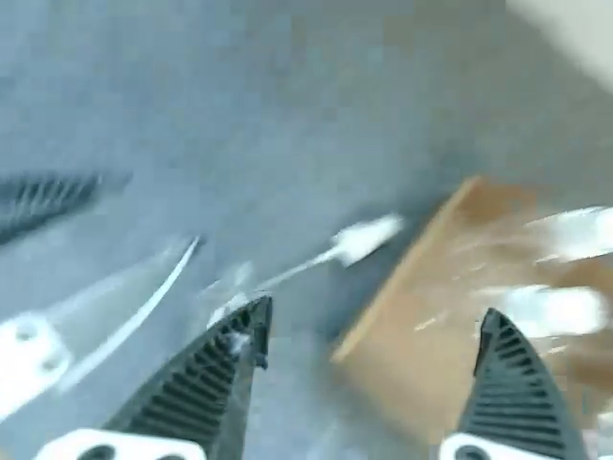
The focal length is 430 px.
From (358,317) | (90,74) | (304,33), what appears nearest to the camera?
(358,317)

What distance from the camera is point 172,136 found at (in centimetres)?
30.5

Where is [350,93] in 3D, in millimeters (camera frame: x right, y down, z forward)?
(24, -104, 327)

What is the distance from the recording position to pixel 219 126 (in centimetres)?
31.0

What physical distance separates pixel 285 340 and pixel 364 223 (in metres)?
0.097

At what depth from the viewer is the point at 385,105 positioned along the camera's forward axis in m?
0.328

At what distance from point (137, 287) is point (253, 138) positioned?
0.129 metres

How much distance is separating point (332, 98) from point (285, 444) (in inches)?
9.50

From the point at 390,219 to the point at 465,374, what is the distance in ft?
0.378

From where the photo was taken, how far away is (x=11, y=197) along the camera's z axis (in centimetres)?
28.3

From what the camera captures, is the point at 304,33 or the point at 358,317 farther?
the point at 304,33

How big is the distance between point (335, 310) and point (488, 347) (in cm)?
19.2

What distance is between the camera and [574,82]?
1.150ft

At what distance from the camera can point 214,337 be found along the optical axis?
10.4 centimetres

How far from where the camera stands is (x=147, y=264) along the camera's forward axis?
28.5 centimetres

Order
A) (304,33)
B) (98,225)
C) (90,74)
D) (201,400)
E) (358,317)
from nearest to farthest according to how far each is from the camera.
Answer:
(201,400)
(358,317)
(98,225)
(90,74)
(304,33)

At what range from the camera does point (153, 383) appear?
0.288 feet

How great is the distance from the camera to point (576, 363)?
300 mm

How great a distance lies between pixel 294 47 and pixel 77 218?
0.651 feet

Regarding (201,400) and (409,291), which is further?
(409,291)

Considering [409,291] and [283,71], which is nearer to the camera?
[409,291]

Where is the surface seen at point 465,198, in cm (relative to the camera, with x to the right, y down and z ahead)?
(10.2, -2.2, 29.7)

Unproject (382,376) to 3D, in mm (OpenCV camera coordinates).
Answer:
(43, 96, 285)
